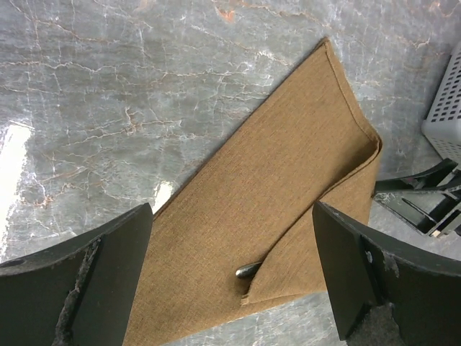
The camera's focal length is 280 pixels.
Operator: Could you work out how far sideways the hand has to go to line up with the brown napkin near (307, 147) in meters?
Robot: 0.094 metres right.
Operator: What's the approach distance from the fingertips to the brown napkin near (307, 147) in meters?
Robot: Approx. 0.171 metres.
